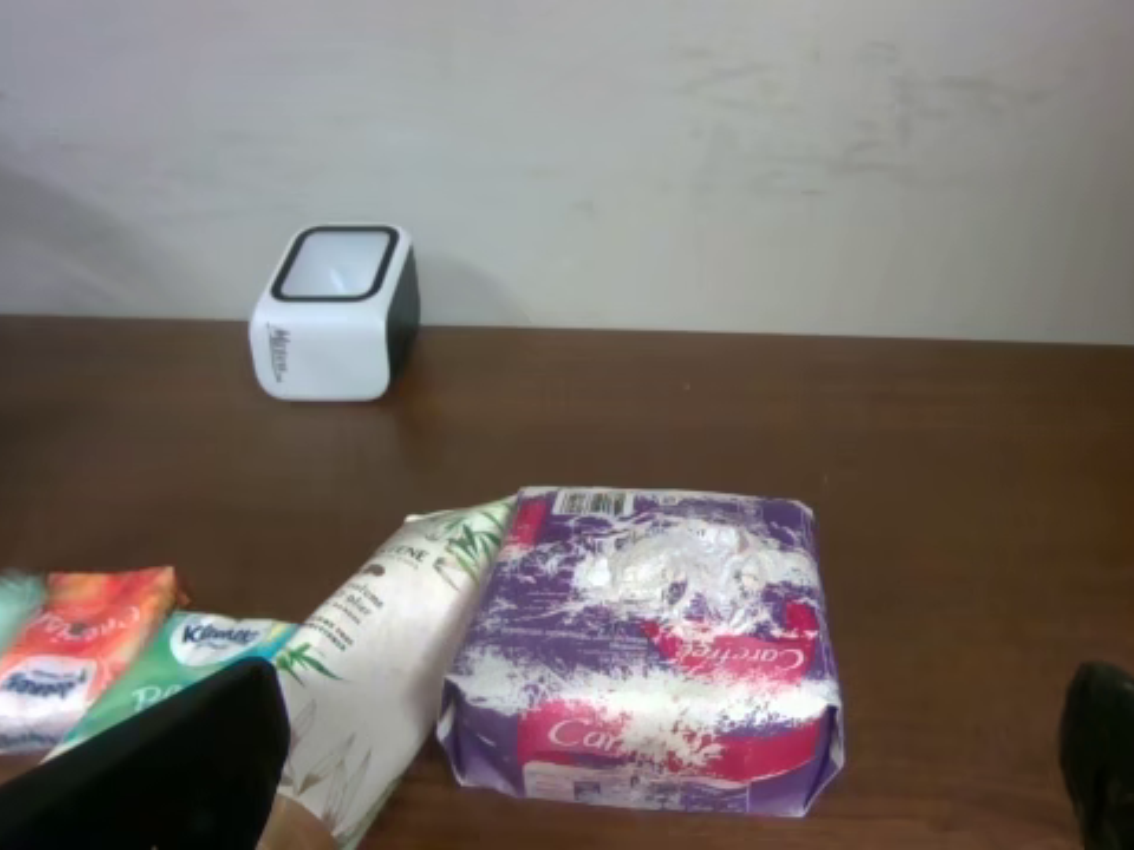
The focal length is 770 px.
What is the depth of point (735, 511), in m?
0.31
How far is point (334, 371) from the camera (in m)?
0.51
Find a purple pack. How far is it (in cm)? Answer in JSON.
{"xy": [639, 688], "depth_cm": 24.1}
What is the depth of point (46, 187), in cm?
60.0
